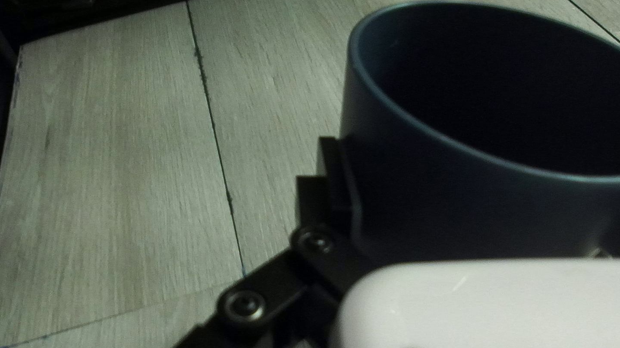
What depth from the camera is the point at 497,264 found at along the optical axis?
0.273 feet

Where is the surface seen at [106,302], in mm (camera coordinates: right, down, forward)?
(-124, 79, 278)

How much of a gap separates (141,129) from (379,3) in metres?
0.236

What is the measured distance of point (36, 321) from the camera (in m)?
0.275

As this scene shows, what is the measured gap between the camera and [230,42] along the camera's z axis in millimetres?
409

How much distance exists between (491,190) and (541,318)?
3.6 cm

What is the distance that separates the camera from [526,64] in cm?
16.7

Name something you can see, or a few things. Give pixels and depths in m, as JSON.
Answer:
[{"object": "cup", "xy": [430, 188], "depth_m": 0.113}]

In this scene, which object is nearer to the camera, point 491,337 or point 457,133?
point 491,337

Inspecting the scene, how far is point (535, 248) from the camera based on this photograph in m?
0.115

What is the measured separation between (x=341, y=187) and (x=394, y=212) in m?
0.016

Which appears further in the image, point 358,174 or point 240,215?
point 240,215

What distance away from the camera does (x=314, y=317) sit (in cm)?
10.8

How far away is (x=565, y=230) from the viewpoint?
0.111 metres

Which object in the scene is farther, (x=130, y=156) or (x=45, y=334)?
(x=130, y=156)

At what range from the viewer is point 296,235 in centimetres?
11.0

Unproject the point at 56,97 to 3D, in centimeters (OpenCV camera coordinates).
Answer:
(-22.2, -6.7, 39.2)

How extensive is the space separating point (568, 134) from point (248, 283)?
0.126 metres
